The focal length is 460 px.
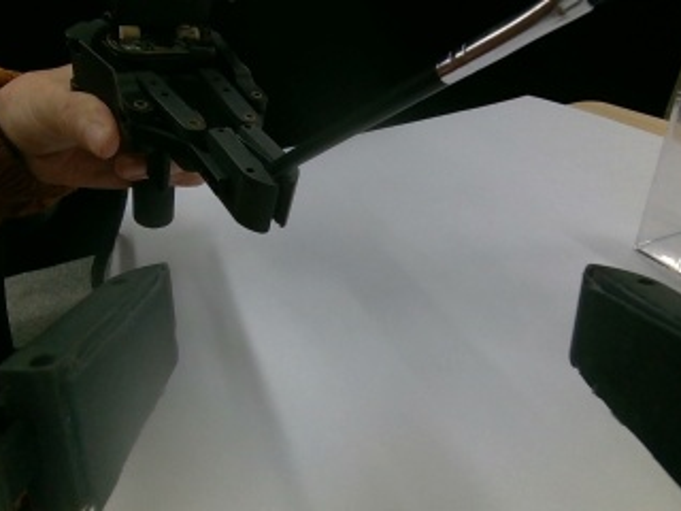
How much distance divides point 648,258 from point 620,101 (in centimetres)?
106.3

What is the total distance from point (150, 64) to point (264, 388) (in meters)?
0.161

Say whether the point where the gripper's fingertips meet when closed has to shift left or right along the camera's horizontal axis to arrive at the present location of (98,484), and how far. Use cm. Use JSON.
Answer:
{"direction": "left", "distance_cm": 4.1}

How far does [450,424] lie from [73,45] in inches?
9.19

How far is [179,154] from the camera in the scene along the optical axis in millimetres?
182

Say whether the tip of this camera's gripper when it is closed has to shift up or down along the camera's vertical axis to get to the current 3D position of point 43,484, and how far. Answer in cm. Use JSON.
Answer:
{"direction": "down", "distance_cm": 2.3}

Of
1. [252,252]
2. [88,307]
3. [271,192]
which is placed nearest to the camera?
[88,307]

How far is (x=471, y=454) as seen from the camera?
0.633ft

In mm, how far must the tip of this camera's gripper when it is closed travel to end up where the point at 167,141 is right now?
113

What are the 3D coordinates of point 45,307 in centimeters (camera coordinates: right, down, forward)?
(-88.3, 15.6, 136.2)

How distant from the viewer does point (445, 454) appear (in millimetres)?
194

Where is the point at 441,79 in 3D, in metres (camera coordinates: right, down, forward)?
(0.028, -0.049, 0.128)

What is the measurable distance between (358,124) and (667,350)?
0.100 metres

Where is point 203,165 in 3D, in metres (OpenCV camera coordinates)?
(-0.052, -0.034, 0.174)

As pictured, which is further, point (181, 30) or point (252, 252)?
point (252, 252)

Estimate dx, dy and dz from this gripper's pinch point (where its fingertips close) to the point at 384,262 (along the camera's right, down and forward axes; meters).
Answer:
(0.022, -0.001, 0.201)

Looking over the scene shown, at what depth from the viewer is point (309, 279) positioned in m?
0.307

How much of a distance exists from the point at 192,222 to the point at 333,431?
0.244m

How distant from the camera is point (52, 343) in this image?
0.062 meters

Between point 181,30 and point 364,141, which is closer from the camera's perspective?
point 181,30

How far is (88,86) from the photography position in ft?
0.649

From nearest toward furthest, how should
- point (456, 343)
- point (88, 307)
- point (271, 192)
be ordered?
1. point (88, 307)
2. point (271, 192)
3. point (456, 343)

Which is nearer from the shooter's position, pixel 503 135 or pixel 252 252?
pixel 252 252

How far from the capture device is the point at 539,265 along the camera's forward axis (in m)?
0.295

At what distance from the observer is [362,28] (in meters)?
0.836

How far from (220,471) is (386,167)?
32.0cm

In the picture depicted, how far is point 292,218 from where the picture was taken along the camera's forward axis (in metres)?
0.380
